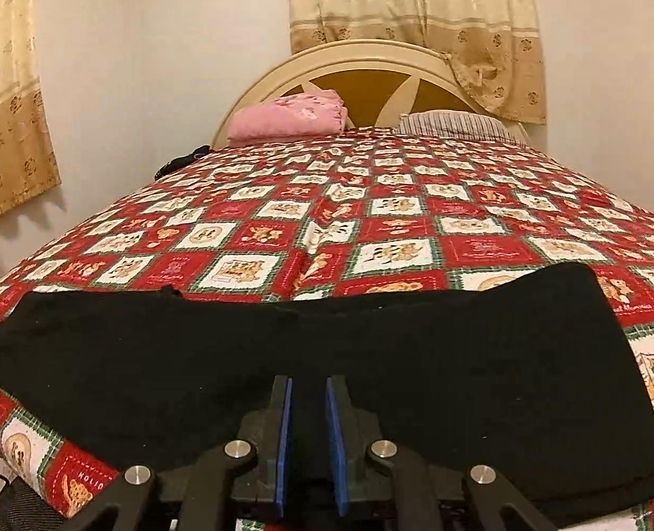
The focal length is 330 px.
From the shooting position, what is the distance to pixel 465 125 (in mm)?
1423

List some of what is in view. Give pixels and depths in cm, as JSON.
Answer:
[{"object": "striped pillow", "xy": [456, 125], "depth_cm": 143.7}, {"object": "round headboard", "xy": [371, 72], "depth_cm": 168.6}, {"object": "black pants", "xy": [329, 353], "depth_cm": 16.7}, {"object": "pink folded cloth", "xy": [289, 117], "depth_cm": 150.7}]

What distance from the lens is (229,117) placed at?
6.460 feet

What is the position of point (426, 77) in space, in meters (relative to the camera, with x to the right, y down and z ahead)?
(0.590, -1.112, 1.645)

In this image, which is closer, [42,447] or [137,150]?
[42,447]

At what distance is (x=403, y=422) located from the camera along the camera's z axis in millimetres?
125

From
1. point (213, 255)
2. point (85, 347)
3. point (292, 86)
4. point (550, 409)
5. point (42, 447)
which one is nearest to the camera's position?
point (550, 409)

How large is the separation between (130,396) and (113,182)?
2.109 m

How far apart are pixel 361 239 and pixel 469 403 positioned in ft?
0.878

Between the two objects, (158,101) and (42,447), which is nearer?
(42,447)

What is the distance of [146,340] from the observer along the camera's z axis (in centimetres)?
20.8

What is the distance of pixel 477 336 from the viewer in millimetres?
146

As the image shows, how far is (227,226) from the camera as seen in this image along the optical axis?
46.7 centimetres

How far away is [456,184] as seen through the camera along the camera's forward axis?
0.590 metres

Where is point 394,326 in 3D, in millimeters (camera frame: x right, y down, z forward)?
(36, 32, 170)

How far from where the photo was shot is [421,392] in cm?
13.5

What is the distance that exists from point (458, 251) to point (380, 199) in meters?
0.255

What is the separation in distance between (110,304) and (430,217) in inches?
15.21
